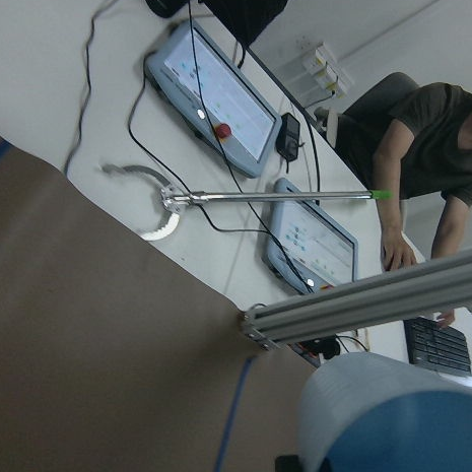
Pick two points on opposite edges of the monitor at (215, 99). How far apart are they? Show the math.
Physical size: about 28.4 cm
Edge pixels: (165, 42), (266, 157)
Apparent size = sqrt((266 - 165)^2 + (157 - 42)^2) = 153 px
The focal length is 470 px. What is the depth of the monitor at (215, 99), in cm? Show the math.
Distance from the camera = focal length * physical size / apparent size = 470 * 28.4 / 153 = 87.2 cm
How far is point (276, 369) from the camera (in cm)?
67.5
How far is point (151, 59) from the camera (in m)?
0.799
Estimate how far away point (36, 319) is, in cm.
44.2
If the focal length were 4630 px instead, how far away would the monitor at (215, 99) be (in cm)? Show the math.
Distance from the camera = focal length * physical size / apparent size = 4630 * 28.4 / 153 = 859.4 cm
